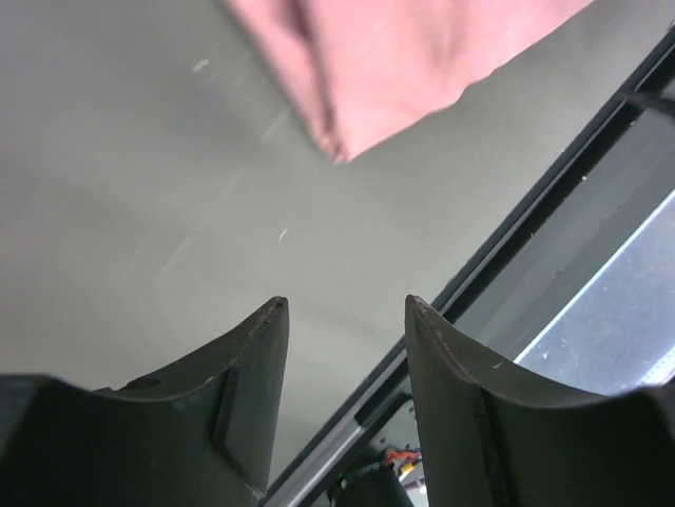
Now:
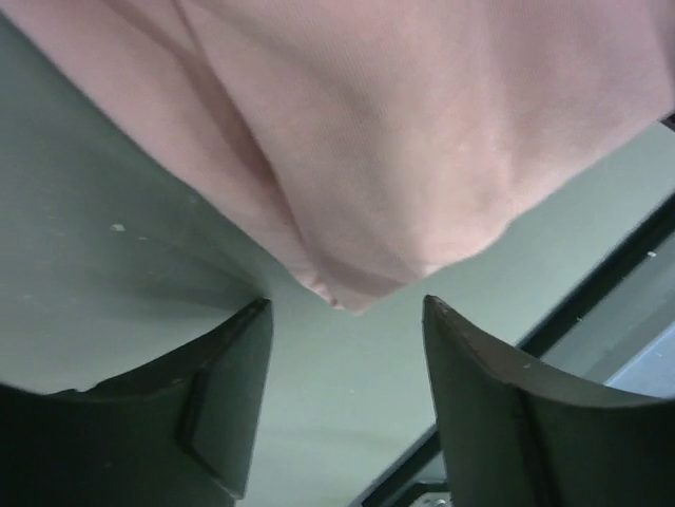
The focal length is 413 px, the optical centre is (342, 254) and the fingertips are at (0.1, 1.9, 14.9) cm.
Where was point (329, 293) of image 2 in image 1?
[332, 144]
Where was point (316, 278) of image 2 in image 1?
[325, 126]
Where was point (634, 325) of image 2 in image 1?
[578, 249]
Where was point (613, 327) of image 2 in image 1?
[560, 248]
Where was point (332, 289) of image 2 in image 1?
[335, 140]
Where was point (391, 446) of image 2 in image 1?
[380, 340]
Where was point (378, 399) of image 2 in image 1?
[368, 279]
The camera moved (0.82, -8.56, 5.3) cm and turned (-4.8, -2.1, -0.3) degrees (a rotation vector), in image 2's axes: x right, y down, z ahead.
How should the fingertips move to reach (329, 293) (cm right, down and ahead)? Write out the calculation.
Match in image 1: (332, 144)
Lens distortion: small
Corrected for the turn = (332, 144) rotated by (4.8, 2.1, 0.3) degrees = (348, 106)
Shift in y = 106 - 293 = -187 px
Pixels from centre = 106 - 254 = -148 px
Depth = (focal length * move down - pixels from centre * move ahead) / shift = (413 * (-8.56) - (-148) * 5.3) / (-187) = (-3535.28 - (-784.4)) / (-187) = -2750.88 / (-187) = 14.7 cm
Right of the camera = (x - centre x) * depth / focal length = (329 - 342) * 14.7 / 413 = -0.5 cm
Down from the camera = (y - centre y) * depth / focal length = (293 - 254) * 14.7 / 413 = 1.4 cm
From the fingertips = (right, down, depth) - fingertips = (-0.5, 1.4, 14.7) - (0.1, 1.9, 14.9) = (-0.6, -0.5, -0.2) cm
Would the fingertips close on that exact spot? yes
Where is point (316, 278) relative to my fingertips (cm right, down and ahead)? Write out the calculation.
Match in image 1: (325, 126)
Lens distortion: small
Corrected for the turn = (325, 126) rotated by (4.8, 2.1, 0.3) degrees = (341, 87)
Shift in y = 87 - 278 = -191 px
Pixels from centre = 87 - 254 = -167 px
Depth = (focal length * move down - pixels from centre * move ahead) / shift = (413 * (-8.56) - (-167) * 5.3) / (-191) = (-3535.28 - (-885.1)) / (-191) = -2650.18 / (-191) = 13.9 cm
Right of the camera = (x - centre x) * depth / focal length = (316 - 342) * 13.9 / 413 = -0.9 cm
Down from the camera = (y - centre y) * depth / focal length = (278 - 254) * 13.9 / 413 = 0.8 cm
From the fingertips = (right, down, depth) - fingertips = (-0.9, 0.8, 13.9) - (0.1, 1.9, 14.9) = (-1.0, -1.1, -1.0) cm
Would the fingertips close on that exact spot? maybe
